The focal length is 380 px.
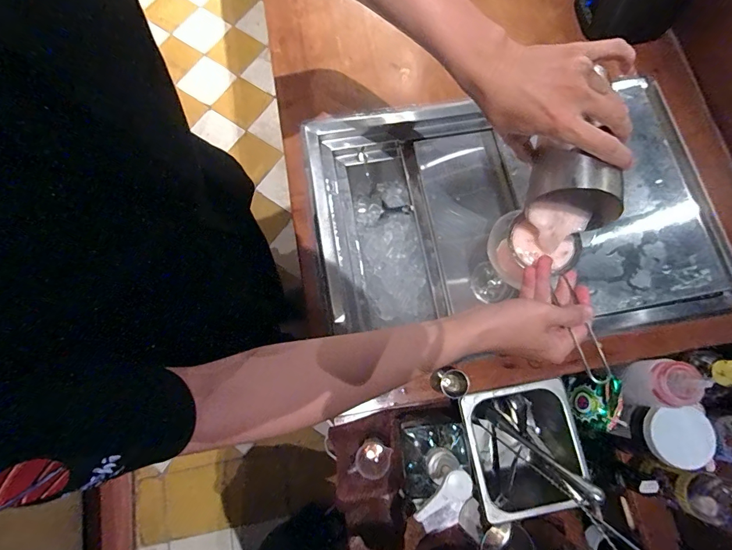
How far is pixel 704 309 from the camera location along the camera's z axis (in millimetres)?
559

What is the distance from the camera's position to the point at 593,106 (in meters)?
0.328

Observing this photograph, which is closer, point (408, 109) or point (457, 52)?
point (457, 52)

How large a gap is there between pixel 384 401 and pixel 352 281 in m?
0.192

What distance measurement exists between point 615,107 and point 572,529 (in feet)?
2.098

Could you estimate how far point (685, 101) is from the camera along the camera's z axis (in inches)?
26.25

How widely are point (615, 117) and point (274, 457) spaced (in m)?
1.278

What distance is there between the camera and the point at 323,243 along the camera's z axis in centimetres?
60.9

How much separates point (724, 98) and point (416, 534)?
90.0 centimetres

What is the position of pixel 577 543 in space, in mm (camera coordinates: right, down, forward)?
(331, 419, 579)

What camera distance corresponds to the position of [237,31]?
1701 millimetres

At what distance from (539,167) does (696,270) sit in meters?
0.373

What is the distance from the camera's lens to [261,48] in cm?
167.5

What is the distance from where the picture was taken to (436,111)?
665 mm

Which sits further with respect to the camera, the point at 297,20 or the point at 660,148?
the point at 297,20

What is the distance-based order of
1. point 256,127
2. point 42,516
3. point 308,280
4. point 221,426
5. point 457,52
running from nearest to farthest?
1. point 221,426
2. point 457,52
3. point 308,280
4. point 42,516
5. point 256,127

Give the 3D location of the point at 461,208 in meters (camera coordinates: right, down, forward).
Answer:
(0.163, -0.113, 0.643)

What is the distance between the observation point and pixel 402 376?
35.3 centimetres

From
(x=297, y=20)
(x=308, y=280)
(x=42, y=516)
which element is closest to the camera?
(x=308, y=280)

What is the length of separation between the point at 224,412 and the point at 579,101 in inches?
15.65

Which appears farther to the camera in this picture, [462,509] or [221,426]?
[462,509]

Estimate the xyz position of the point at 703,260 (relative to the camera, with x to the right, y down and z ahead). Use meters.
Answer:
(0.520, -0.023, 0.570)

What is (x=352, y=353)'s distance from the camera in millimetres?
360
